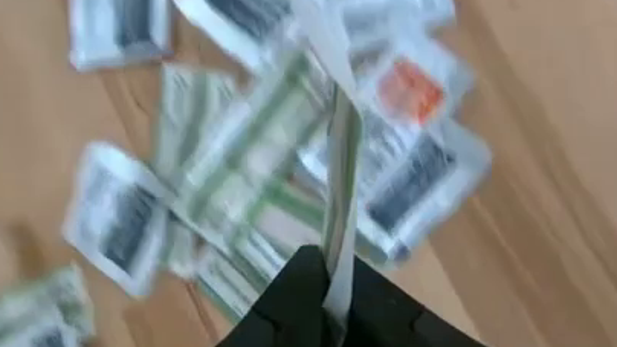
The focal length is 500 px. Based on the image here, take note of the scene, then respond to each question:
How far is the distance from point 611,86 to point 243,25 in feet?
0.43

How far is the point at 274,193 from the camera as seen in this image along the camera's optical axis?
190 millimetres

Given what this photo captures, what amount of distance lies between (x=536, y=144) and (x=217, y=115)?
0.12m

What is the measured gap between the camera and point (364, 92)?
0.594 feet

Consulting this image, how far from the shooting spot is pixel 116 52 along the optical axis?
21.8 cm

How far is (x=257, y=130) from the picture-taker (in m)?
0.19

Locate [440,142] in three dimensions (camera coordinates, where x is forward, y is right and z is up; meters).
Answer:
(0.172, 0.045, 0.010)

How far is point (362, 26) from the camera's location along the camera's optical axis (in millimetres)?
184

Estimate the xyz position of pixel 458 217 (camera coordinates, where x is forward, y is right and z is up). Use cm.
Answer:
(17.2, 5.1, -1.5)

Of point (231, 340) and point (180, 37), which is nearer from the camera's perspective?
point (231, 340)

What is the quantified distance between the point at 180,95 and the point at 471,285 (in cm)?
13.5

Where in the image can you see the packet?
(339, 164)

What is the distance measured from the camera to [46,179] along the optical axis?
0.746 feet

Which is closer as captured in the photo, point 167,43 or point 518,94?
point 518,94

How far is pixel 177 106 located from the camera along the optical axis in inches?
8.14

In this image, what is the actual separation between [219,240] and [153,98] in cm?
7.0

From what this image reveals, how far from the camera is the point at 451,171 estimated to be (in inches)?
6.69

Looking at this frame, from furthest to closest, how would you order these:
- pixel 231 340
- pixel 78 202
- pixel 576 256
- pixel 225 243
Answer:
pixel 78 202 → pixel 225 243 → pixel 576 256 → pixel 231 340
